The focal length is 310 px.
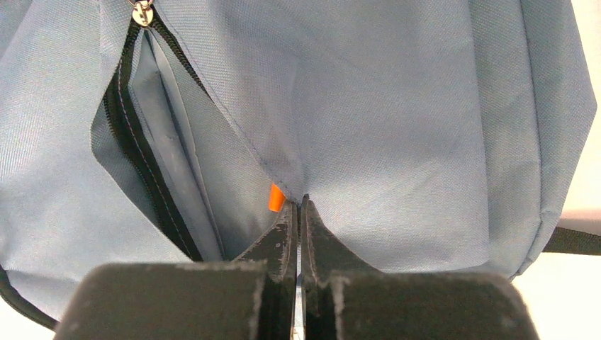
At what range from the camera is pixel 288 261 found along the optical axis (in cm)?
8.1

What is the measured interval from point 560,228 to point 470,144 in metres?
0.100

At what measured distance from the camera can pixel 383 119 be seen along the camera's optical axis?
7.13 inches

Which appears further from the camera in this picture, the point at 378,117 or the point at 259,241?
the point at 378,117

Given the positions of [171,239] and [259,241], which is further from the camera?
[171,239]

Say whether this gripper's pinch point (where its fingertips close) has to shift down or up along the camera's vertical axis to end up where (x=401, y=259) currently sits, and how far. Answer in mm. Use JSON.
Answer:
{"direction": "down", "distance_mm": 44}

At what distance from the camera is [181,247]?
217 millimetres

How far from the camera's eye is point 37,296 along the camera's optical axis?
25.2 cm

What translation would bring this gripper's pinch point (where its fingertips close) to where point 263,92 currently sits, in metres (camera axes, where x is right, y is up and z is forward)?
(-0.019, 0.057, 0.008)

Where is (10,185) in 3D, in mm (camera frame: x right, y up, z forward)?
(-214, -12, 221)

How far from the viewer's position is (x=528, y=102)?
0.181 meters

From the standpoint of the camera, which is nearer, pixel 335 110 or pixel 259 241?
pixel 259 241

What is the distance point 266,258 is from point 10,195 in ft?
0.830

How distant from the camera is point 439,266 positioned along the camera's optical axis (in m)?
0.211

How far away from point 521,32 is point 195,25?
0.575 ft

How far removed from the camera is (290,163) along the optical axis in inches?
6.91

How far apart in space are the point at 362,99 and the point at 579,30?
0.121 meters

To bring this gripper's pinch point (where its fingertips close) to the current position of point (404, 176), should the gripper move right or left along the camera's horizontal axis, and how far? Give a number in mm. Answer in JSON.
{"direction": "right", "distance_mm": 64}

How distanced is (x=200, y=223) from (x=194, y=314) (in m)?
0.194

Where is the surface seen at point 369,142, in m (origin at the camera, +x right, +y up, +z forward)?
(0.040, 0.017, 0.184)

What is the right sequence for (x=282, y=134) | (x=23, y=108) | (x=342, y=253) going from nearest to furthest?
(x=342, y=253) < (x=282, y=134) < (x=23, y=108)

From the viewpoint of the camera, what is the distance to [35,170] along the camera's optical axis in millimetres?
218

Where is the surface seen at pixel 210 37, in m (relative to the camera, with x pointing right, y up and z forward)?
(-0.043, 0.062, 0.141)

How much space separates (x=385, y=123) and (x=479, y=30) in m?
0.075

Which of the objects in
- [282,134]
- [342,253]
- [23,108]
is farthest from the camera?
[23,108]

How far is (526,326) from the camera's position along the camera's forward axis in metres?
0.030

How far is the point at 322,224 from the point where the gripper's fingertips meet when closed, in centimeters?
3.9
